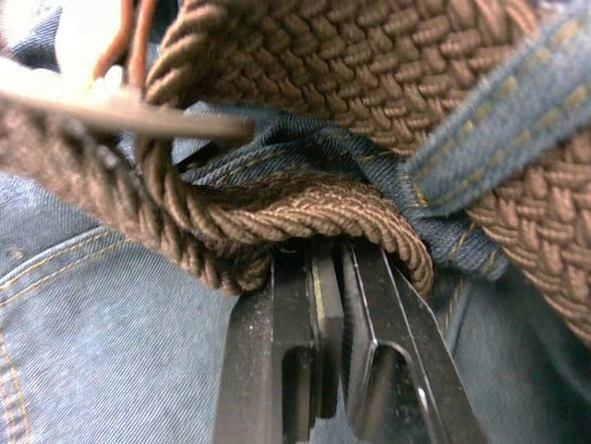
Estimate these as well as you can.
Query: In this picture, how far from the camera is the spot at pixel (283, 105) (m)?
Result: 0.073 m
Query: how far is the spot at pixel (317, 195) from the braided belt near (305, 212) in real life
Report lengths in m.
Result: 0.007 m
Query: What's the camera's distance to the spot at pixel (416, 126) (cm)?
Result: 6.6 cm
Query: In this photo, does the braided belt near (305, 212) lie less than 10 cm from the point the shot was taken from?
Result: yes
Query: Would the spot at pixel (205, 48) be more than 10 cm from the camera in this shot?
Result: no
